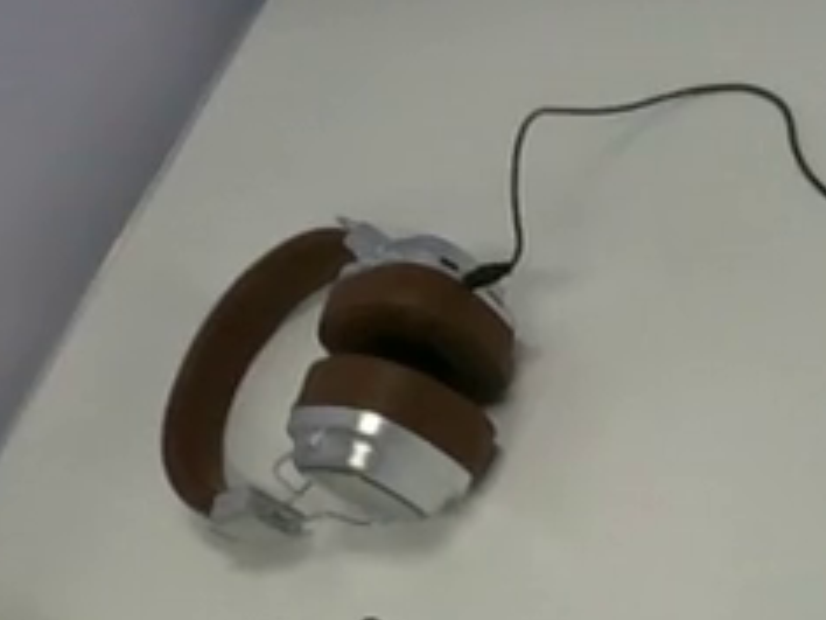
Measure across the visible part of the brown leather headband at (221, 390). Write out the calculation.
Physical span ≈ 13.5 cm
Edge pixels: (171, 483), (306, 233)
Span in pixels = √((306 − 171)² + (483 − 233)²) = 284 px
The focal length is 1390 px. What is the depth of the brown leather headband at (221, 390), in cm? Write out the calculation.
Distance = focal length × physical span ÷ span in pixels = 1390 × 13.5 ÷ 284 = 66.1 cm
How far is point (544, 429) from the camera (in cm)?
55.2
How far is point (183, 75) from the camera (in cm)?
90.8
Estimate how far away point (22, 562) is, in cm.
75.1
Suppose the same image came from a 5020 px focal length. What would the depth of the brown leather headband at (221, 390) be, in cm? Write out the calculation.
Distance = focal length × physical span ÷ span in pixels = 5020 × 13.5 ÷ 284 = 238.6 cm
